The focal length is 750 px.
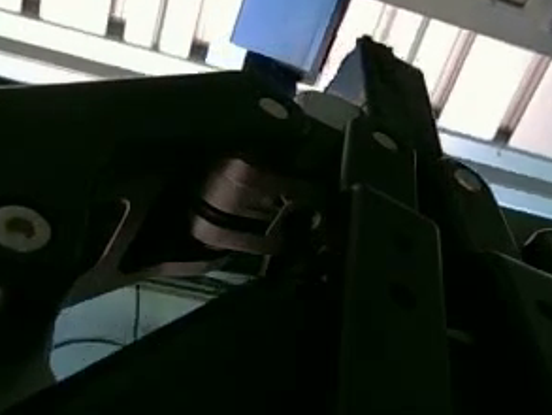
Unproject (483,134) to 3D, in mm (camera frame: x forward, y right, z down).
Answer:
(374, 106, -37)

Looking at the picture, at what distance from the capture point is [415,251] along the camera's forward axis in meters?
0.097

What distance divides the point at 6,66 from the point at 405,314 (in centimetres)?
32.8

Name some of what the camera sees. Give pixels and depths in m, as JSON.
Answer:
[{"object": "disk", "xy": [291, 8], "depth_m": 0.173}]

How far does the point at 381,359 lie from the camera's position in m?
0.078

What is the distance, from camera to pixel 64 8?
34.9 cm

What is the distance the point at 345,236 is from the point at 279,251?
0.023 meters

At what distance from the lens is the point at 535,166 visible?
38.3cm

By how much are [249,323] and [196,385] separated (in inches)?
0.45

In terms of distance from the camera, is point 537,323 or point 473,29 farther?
point 473,29

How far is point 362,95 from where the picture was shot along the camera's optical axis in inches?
5.71

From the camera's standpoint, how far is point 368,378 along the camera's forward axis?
0.075 metres

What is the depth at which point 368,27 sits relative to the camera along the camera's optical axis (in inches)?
13.49

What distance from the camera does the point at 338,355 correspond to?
77 millimetres

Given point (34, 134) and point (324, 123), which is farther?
point (324, 123)

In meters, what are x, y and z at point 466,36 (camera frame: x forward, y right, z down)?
(0.341, 0.090, -0.080)

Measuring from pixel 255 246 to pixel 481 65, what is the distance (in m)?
0.265

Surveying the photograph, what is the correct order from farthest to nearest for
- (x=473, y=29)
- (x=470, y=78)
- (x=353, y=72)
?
(x=470, y=78)
(x=473, y=29)
(x=353, y=72)
